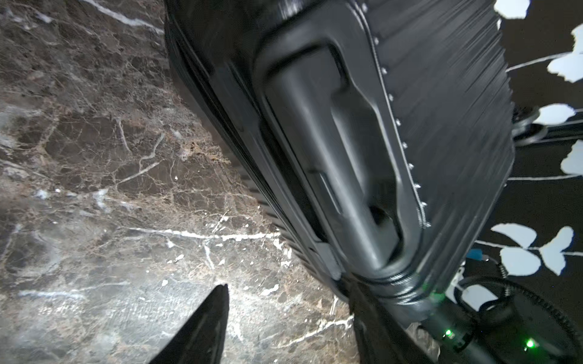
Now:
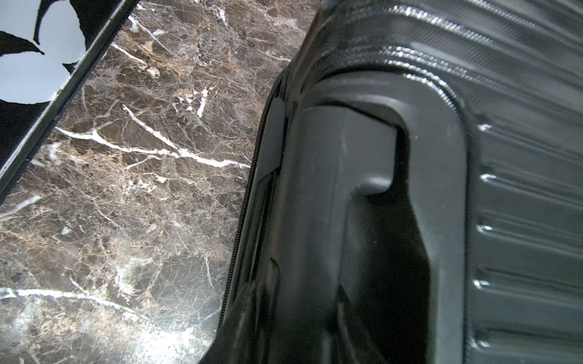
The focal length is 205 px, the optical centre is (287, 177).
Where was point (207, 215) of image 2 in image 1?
[119, 74]
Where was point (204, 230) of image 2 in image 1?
[116, 90]
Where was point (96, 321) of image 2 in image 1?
out of view
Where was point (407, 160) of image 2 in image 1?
moved
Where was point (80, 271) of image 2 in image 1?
out of view
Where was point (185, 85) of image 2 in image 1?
out of view
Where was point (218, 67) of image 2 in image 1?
out of view
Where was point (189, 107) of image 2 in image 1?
out of view
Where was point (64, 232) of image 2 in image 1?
out of view
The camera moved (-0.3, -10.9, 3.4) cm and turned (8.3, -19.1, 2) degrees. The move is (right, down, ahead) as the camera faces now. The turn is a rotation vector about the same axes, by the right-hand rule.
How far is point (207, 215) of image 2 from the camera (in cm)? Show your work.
Same point in image 1: (119, 74)
Lens distortion: small, but non-square pixels can throw off triangulation
Depth ≈ 25.7 cm
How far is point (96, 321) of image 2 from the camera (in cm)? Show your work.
Same point in image 1: out of view, so can't triangulate
Depth ≈ 21.6 cm
